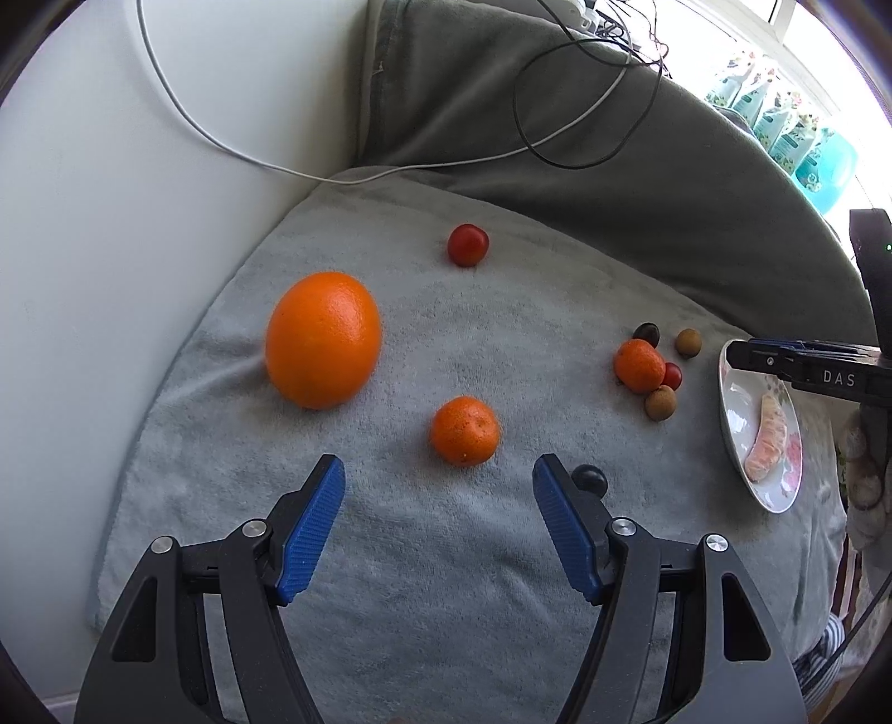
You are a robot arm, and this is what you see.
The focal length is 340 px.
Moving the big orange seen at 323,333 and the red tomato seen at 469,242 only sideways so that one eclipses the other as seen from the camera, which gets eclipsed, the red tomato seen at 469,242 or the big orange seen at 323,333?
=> the red tomato
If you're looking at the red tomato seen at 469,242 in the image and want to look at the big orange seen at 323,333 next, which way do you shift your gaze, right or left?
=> left
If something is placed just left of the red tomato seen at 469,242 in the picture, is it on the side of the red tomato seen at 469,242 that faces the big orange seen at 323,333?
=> yes
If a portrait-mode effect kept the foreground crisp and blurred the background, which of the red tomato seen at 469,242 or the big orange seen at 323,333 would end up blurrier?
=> the red tomato
